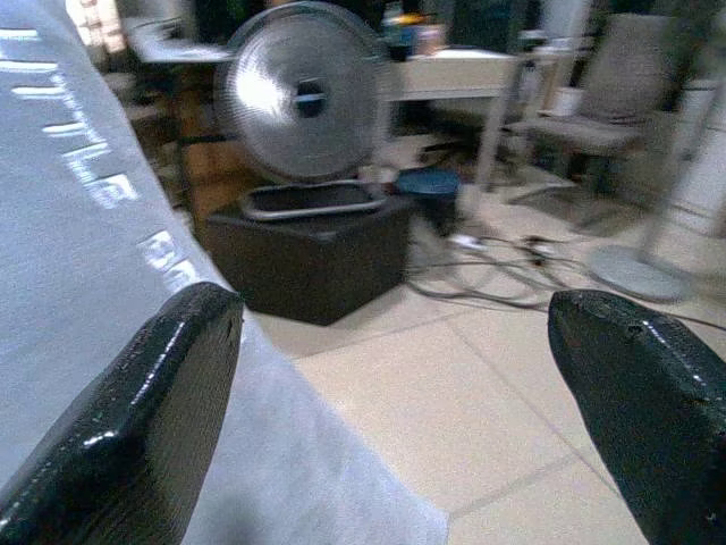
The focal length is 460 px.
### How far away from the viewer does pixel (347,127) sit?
Around 115.6 centimetres.

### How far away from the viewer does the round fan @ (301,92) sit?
Around 108.6 centimetres.

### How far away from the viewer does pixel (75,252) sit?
Around 15.8 centimetres.

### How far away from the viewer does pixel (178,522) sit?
Around 7.3 centimetres.

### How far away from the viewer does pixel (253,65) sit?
Around 108.3 centimetres.

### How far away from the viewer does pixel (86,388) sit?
Around 6.6 centimetres.

